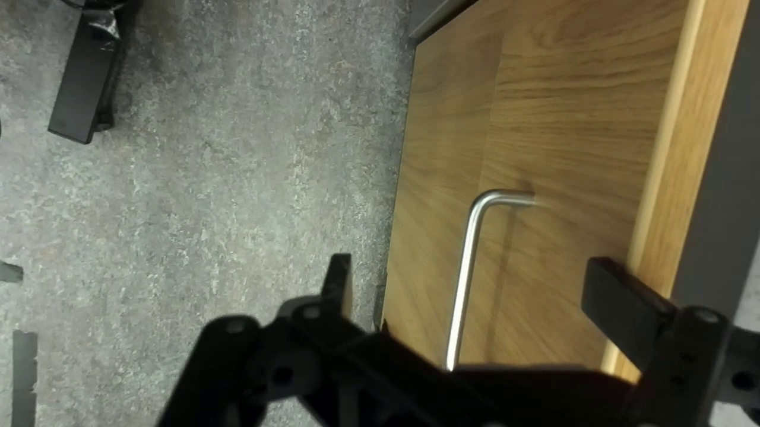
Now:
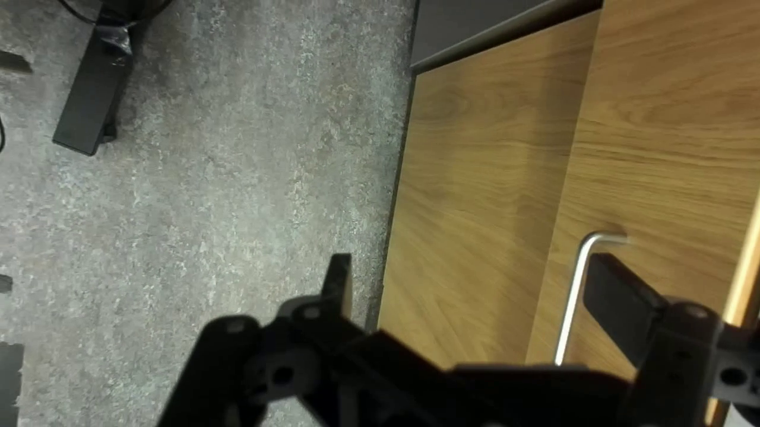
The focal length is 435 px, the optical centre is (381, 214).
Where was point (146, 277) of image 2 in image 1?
[150, 266]
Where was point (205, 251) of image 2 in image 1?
[206, 239]
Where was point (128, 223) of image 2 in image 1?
[129, 212]
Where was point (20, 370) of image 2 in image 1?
[35, 358]
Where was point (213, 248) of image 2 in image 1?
[214, 236]
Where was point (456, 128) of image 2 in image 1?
[445, 96]
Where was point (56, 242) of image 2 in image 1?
[62, 232]
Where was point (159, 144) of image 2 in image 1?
[156, 131]
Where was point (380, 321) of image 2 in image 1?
[384, 310]
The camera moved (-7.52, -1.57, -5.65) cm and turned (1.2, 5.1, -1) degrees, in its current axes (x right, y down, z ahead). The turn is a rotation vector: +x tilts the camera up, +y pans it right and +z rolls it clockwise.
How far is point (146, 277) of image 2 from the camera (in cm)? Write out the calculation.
In image 1: (150, 266)
Lens distortion: small
Corrected for the turn = (150, 266) rotated by (-1.2, -5.1, 1) degrees = (96, 274)
Disparity in x = 96 - 146 = -50 px
Pixels from centre = 96 - 381 = -285 px
Depth = (focal length * move right - pixels from centre * move ahead) / disparity = (435 * (-7.52) - (-285) * (-5.65)) / (-50) = (-3271.2 - 1610.25) / (-50) = -4881.45 / (-50) = 97.6 cm
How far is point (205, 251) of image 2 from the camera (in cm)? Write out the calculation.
In image 1: (206, 239)
Lens distortion: small
Corrected for the turn = (206, 239) rotated by (-1.2, -5.1, 1) degrees = (158, 246)
Disparity in x = 158 - 205 = -47 px
Pixels from centre = 158 - 381 = -223 px
Depth = (focal length * move right - pixels from centre * move ahead) / disparity = (435 * (-7.52) - (-223) * (-5.65)) / (-47) = (-3271.2 - 1259.95) / (-47) = -4531.15 / (-47) = 96.4 cm
